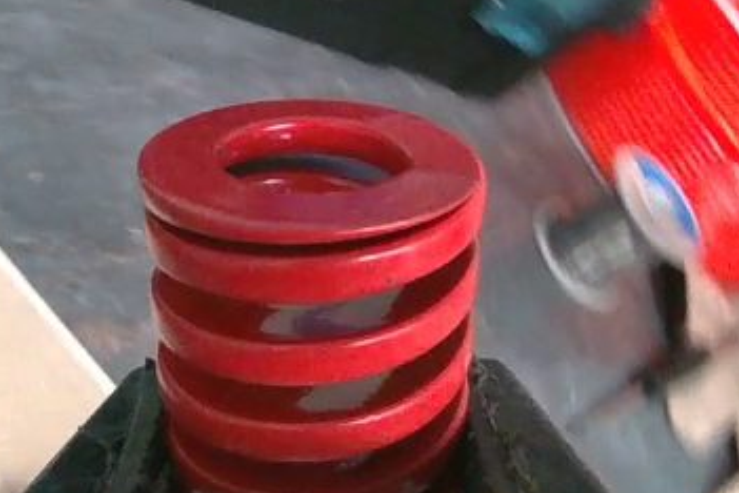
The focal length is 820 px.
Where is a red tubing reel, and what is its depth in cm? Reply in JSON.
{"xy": [310, 224], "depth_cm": 6.8}
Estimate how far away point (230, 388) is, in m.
0.07
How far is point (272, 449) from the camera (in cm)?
7.4
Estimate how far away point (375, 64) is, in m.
0.47
